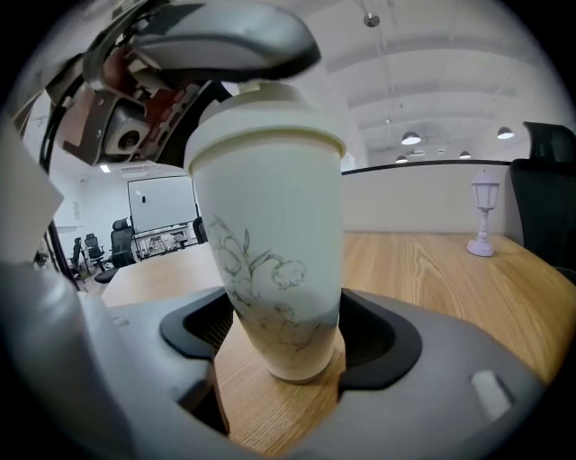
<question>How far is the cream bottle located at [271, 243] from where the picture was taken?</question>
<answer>0.058 meters.</answer>
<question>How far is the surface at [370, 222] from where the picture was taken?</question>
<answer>0.496 meters.</answer>
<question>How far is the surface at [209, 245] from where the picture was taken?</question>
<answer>0.592 meters.</answer>
